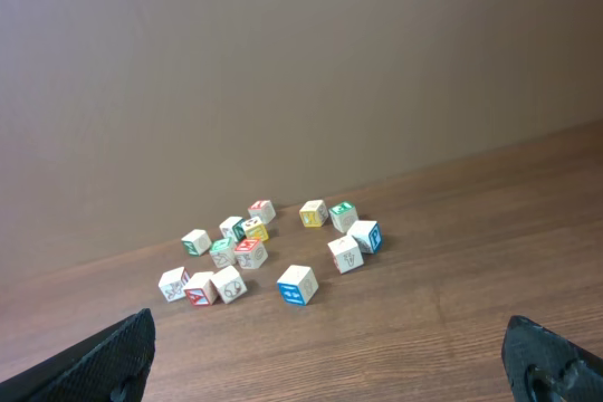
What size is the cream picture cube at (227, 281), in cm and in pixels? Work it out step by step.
Physical span ≈ 3.8 cm
Endpoints: (221, 270), (236, 297)
Apparent span = √((236 − 221)² + (297 − 270)²) = 31 px
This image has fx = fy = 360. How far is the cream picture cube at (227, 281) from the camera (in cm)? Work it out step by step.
Distance from the camera = focal length × physical span / apparent span = 360 × 3.8 / 31 = 44.1 cm
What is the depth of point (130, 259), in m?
0.644
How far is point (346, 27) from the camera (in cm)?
52.4
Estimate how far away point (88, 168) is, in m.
0.611
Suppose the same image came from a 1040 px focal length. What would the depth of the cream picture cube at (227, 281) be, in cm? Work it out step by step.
Distance from the camera = focal length × physical span / apparent span = 1040 × 3.8 / 31 = 127.5 cm
